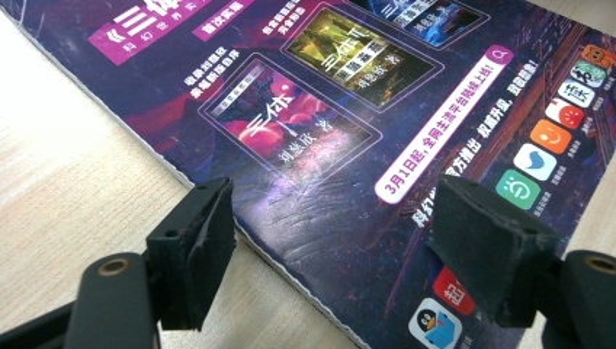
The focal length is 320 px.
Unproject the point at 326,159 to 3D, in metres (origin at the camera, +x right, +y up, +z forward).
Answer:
(0.007, 0.006, 0.120)

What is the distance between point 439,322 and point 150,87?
141mm

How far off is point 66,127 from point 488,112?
0.587ft

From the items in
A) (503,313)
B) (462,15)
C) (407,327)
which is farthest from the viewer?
(462,15)

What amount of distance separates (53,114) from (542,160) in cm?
20.5

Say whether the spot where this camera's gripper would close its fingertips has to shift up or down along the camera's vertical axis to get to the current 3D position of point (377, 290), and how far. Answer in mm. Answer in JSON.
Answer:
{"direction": "down", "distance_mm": 29}

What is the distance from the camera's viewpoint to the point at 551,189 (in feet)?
0.384

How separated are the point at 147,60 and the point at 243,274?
4.13 inches

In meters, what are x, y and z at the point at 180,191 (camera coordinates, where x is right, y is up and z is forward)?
(-0.049, -0.006, 0.120)

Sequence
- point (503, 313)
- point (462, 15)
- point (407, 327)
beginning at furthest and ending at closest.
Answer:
point (462, 15), point (407, 327), point (503, 313)

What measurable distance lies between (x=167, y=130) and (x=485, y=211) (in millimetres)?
113

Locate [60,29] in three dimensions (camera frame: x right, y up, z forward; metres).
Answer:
(-0.118, 0.069, 0.148)

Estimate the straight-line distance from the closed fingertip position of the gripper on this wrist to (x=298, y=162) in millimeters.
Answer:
19

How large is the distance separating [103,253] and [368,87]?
0.120 meters

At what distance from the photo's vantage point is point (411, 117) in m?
0.129

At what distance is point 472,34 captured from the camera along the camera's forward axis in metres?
0.151

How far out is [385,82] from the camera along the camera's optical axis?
13.7 centimetres

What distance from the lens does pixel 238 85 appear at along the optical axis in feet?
0.444

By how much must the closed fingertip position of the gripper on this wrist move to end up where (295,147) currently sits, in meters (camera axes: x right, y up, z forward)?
(-0.014, 0.018, 0.009)

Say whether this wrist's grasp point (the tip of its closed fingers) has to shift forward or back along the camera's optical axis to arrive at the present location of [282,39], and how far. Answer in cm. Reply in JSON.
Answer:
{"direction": "forward", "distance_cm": 3.5}

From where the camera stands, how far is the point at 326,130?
0.126 m

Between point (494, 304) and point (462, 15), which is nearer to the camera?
point (494, 304)

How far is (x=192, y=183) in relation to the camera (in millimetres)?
110

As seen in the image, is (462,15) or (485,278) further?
(462,15)

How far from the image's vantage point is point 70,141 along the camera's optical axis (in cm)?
13.0

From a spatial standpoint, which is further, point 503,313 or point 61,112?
point 61,112

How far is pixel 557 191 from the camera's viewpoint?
4.60 inches
